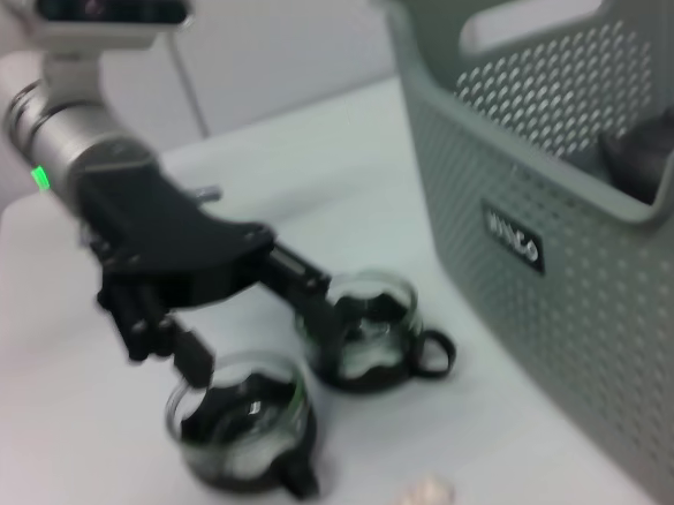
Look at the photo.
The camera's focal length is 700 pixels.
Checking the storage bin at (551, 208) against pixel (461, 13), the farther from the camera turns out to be pixel (461, 13).
